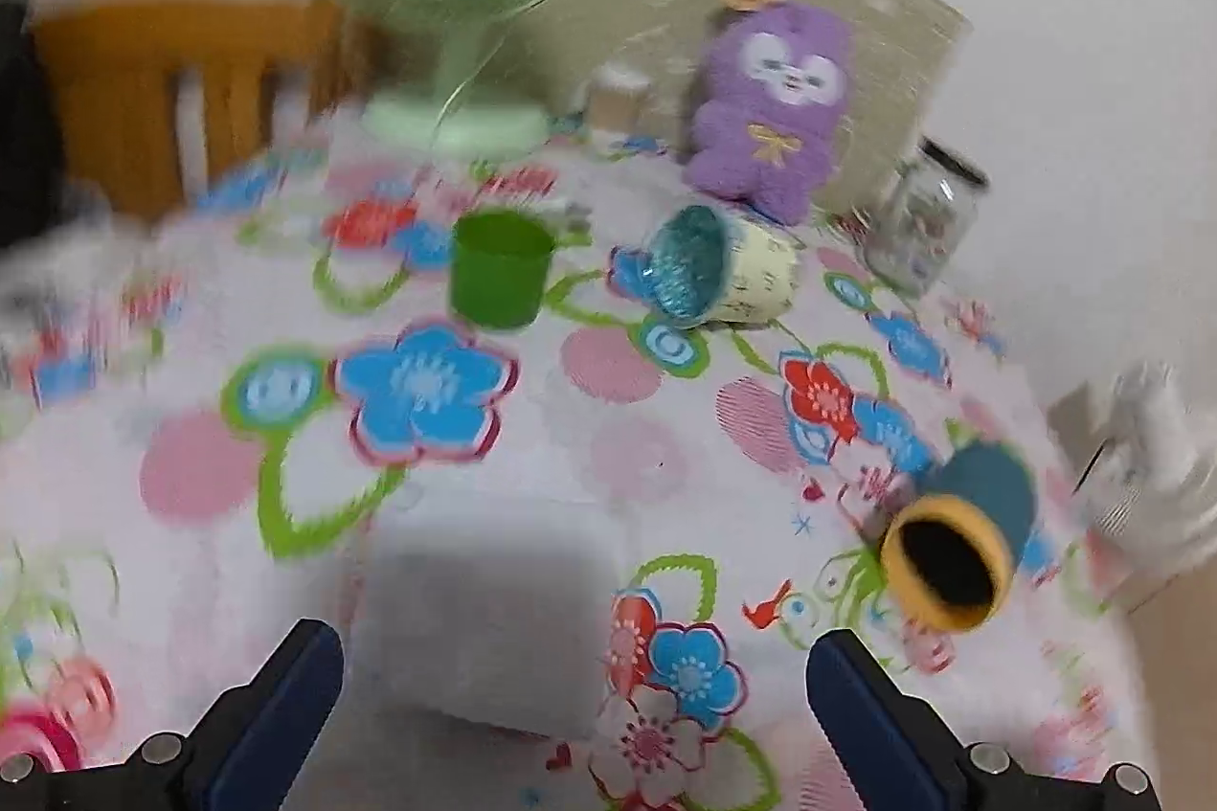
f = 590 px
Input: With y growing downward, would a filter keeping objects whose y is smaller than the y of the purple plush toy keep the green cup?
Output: No.
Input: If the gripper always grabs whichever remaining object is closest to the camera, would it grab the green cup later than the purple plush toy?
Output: No.
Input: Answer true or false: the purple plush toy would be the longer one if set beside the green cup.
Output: True.
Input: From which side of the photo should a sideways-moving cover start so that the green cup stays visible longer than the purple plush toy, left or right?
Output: Right.
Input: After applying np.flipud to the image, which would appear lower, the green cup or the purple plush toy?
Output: The purple plush toy.
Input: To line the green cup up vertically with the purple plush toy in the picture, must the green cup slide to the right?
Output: Yes.
